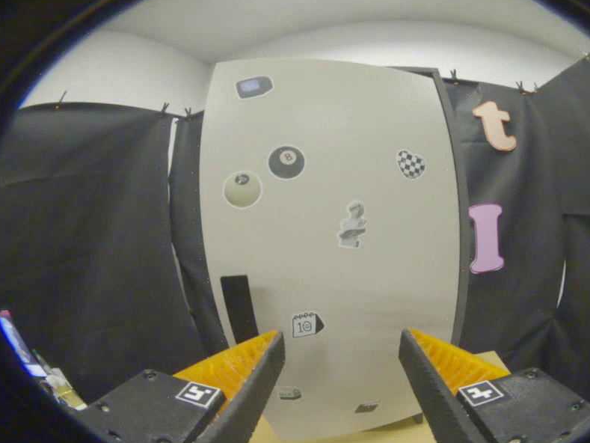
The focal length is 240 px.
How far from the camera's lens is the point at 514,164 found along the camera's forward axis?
2.251ft

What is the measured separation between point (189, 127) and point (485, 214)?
1518 mm

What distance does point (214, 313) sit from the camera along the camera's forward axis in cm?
107.8

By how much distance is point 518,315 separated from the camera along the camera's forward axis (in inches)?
26.17

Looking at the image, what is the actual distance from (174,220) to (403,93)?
1.17 meters

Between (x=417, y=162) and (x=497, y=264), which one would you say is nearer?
(x=417, y=162)

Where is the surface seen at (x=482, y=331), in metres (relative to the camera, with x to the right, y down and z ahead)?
(0.808, 0.543, 0.731)

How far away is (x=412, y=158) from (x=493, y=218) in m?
0.75

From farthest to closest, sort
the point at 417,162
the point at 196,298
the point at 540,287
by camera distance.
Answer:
the point at 196,298 > the point at 540,287 > the point at 417,162

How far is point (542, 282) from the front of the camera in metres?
0.62

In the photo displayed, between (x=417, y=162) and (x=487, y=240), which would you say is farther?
(x=487, y=240)

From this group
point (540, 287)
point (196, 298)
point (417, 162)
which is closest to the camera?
point (417, 162)

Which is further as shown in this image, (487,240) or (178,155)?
(178,155)

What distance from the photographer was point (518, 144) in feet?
2.20

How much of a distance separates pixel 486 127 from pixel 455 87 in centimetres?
25.8

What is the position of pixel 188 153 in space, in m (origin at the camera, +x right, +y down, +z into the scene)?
(-0.576, -0.418, 1.175)

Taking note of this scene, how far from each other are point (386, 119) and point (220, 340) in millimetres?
1256

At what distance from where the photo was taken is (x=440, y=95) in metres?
0.32

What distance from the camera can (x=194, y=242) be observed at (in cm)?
111.6

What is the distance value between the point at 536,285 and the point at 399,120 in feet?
3.50

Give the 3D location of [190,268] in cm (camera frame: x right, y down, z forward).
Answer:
(-52.7, 24.7, 112.0)

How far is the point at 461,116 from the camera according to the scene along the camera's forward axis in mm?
768

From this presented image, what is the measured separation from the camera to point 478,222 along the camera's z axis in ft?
2.48
